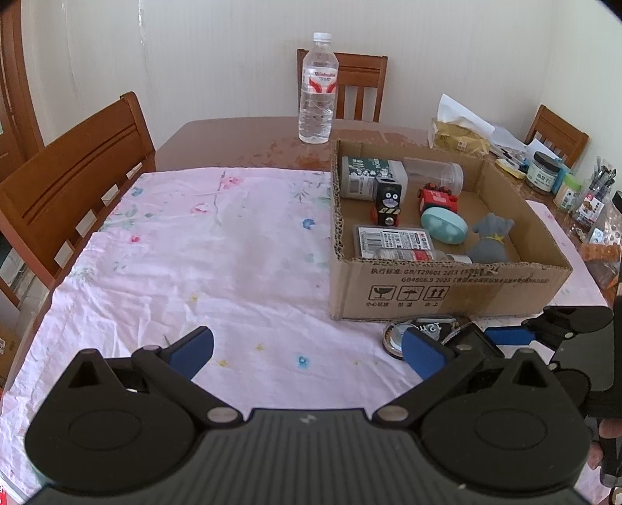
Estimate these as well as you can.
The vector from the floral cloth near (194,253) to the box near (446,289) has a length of twenty-five centimetres.
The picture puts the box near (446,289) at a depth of twenty-two centimetres.
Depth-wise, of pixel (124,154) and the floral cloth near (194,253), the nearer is the floral cloth near (194,253).
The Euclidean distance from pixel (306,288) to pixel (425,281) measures eleven centimetres.
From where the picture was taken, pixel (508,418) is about five centimetres away.
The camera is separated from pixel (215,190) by thirty-nine centimetres.
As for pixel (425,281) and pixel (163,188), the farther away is pixel (163,188).
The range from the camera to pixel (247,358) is twenty-two centimetres.
